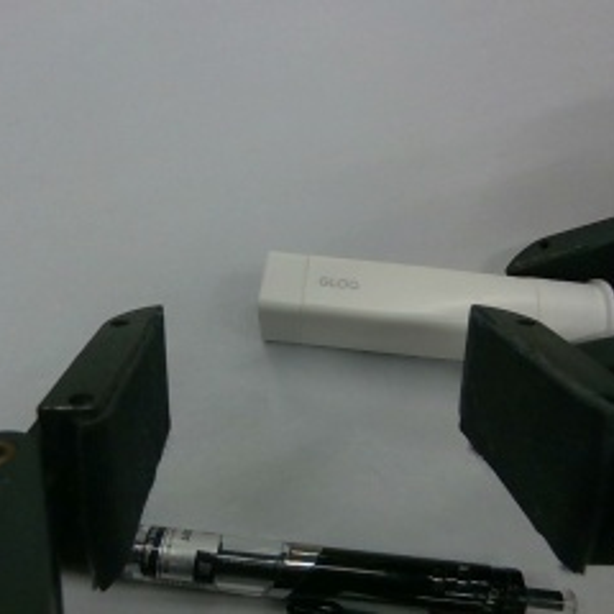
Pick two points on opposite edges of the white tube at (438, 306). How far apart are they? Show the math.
Actual span ≈ 2.4 cm
Endpoints: (434, 357), (442, 268)
Span in pixels = √((442 - 434)² + (357 - 268)²) = 89 px
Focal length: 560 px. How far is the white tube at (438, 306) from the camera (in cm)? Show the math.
Distance from the camera = focal length × actual span / span in pixels = 560 × 2.4 / 89 = 15.1 cm
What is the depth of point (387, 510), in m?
0.14
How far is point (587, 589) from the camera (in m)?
0.13
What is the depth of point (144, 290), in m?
0.17
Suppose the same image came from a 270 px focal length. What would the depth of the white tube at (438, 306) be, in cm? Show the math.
Distance from the camera = focal length × actual span / span in pixels = 270 × 2.4 / 89 = 7.3 cm
